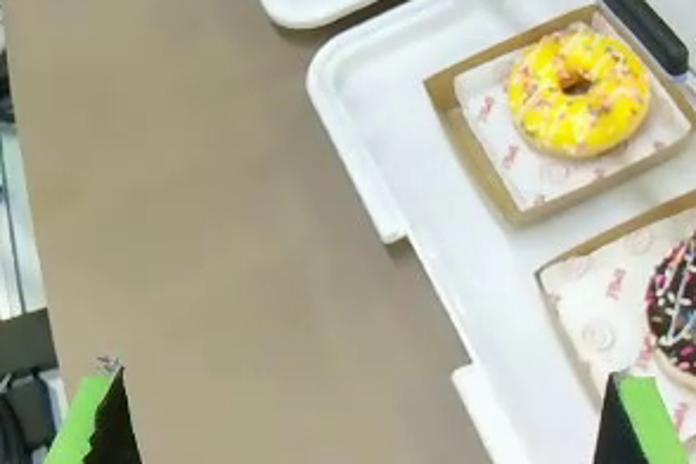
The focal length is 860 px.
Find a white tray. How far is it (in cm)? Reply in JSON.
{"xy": [531, 403], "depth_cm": 46.2}
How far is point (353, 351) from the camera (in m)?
0.519
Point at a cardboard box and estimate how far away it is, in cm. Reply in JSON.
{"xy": [441, 84], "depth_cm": 58.1}
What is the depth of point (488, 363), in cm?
48.3
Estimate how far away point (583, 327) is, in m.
0.471
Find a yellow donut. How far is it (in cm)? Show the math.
Position in the image: (578, 88)
Opposite edges: (509, 105), (649, 83)
Span in the image = sqrt((649 - 509)**2 + (105 - 83)**2) = 142 px
Actual span ~ 9.4 cm
Depth = focal length * actual span / span in the image = 860 * 9.4 / 142 = 56.9 cm
